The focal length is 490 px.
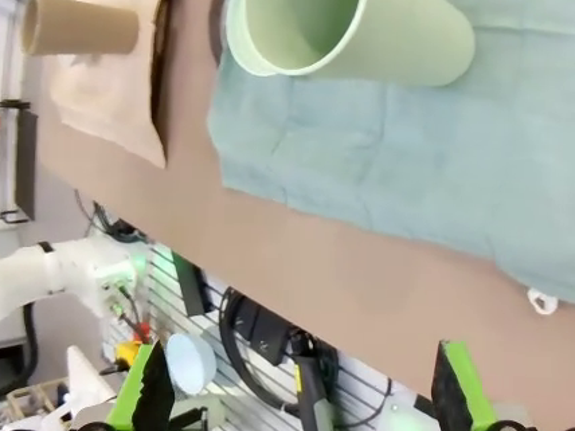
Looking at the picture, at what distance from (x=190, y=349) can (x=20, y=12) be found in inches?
159.95

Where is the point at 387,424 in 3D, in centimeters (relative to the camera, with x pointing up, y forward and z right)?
(-27.9, 59.9, 13.2)

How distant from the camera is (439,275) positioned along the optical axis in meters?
0.38

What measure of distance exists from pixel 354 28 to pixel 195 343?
0.72m

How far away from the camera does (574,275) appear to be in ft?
0.97

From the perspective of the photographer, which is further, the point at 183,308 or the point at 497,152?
the point at 183,308

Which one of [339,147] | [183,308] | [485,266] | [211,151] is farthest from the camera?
[183,308]

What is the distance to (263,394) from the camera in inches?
30.31

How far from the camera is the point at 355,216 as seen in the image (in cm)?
43.0

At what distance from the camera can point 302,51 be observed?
0.942 feet

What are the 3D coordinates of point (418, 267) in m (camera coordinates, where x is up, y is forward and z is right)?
(-0.044, 0.394, 0.109)

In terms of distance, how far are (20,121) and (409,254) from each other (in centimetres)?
430.7

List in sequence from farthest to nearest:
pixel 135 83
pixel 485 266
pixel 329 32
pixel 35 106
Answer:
pixel 35 106, pixel 135 83, pixel 485 266, pixel 329 32

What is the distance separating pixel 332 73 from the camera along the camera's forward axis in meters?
0.25

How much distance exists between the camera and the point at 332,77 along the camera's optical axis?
25.6 centimetres

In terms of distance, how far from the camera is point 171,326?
0.95 m

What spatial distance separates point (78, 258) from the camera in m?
0.94

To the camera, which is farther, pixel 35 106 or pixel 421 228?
pixel 35 106

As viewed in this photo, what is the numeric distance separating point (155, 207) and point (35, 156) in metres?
3.48

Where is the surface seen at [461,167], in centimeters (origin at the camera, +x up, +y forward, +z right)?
(3.6, 34.6, 12.9)

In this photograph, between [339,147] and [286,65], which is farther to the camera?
[339,147]

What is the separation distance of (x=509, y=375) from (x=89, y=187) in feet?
2.42

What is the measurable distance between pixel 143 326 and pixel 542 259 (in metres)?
0.85
